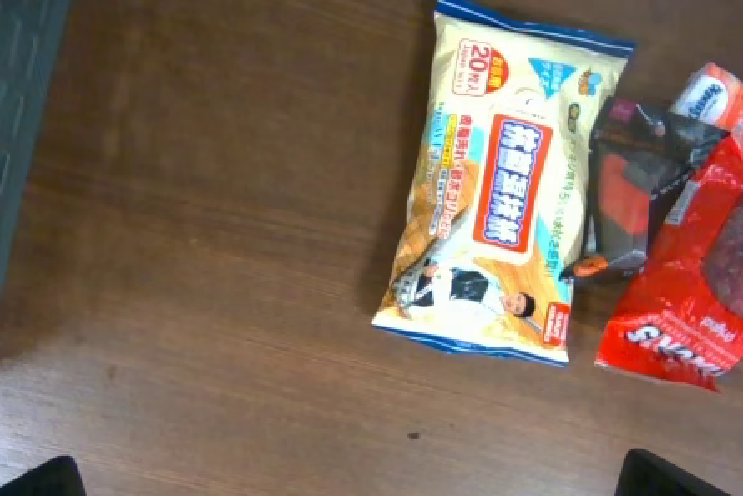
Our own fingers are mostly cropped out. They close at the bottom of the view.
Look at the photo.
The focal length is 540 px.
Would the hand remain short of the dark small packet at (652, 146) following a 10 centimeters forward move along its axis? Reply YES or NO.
YES.
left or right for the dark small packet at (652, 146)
Right.
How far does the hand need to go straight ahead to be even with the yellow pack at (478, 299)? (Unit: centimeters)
24.1 centimeters.
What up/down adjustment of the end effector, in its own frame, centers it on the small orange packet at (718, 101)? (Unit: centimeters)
Up: 2.9 centimeters.
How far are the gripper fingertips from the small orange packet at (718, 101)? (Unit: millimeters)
391 millimeters.
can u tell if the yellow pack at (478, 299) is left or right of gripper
Right.
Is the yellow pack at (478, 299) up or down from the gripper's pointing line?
Down.
